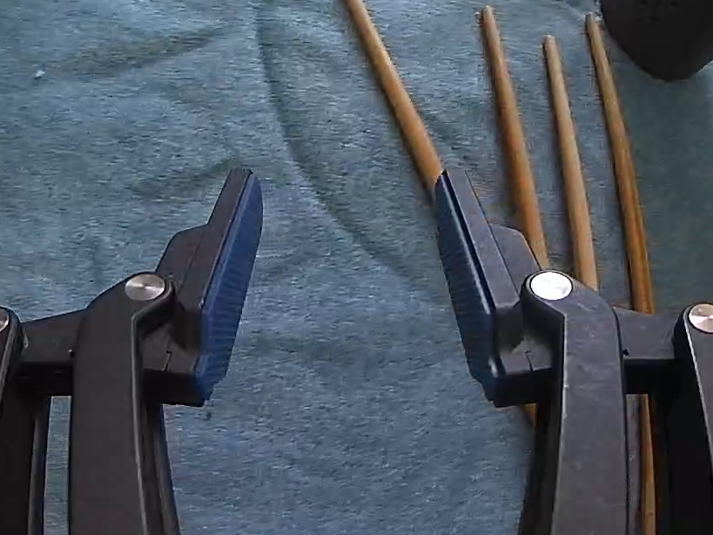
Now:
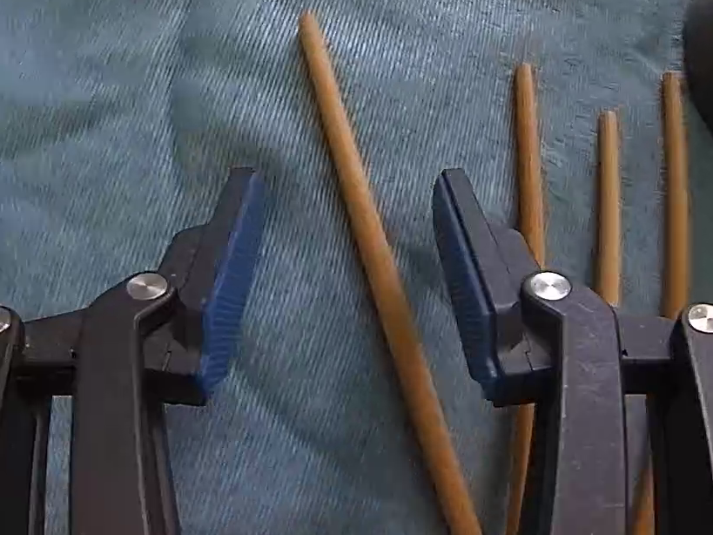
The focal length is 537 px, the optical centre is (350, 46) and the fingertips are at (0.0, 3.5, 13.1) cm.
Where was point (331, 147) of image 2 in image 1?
[369, 51]
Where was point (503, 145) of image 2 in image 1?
[479, 55]
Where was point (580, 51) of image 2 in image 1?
[524, 3]
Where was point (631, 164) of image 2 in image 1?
[571, 74]
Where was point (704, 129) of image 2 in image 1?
[621, 52]
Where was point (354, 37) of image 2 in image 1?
out of view
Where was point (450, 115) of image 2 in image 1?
[442, 37]
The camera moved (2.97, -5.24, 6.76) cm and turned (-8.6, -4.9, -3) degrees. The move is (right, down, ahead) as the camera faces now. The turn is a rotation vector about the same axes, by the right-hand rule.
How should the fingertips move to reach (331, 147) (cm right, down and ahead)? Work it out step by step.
In image 1: (369, 51)
Lens distortion: small
With the camera's turn undone = (369, 51) rotated by (8.6, 4.9, 3) degrees = (418, -28)
Disparity in y = -28 - 147 = -175 px
Pixels from centre = -28 - 46 = -74 px
Depth = (focal length * move down - pixels from centre * move ahead) / disparity = (537 * (-5.24) - (-74) * 6.76) / (-175) = (-2813.88 - (-500.24)) / (-175) = -2313.64 / (-175) = 13.2 cm
Right of the camera = (x - centre x) * depth / focal length = (331 - 350) * 13.2 / 537 = -0.5 cm
Down from the camera = (y - centre y) * depth / focal length = (147 - 46) * 13.2 / 537 = 2.5 cm
Offset = (right, down, depth) - fingertips = (-0.5, 2.5, 13.2) - (0.0, 3.5, 13.1) = (-0.5, -1.0, 0.1) cm
Between the fingers? yes
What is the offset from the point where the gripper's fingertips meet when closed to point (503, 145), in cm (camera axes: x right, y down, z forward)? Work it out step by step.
In image 1: (479, 55)
Lens distortion: small
With the camera's turn undone = (479, 55) rotated by (8.6, 4.9, 3) degrees = (532, -19)
Disparity in y = -19 - 145 = -164 px
Pixels from centre = -19 - 46 = -65 px
Depth = (focal length * move down - pixels from centre * move ahead) / disparity = (537 * (-5.24) - (-65) * 6.76) / (-164) = (-2813.88 - (-439.4)) / (-164) = -2374.48 / (-164) = 14.5 cm
Right of the camera ~ 4.3 cm
Down from the camera ~ 2.8 cm
Offset = (right, down, depth) - fingertips = (4.3, 2.8, 14.5) - (0.0, 3.5, 13.1) = (4.3, -0.7, 1.4) cm
Between the fingers? no
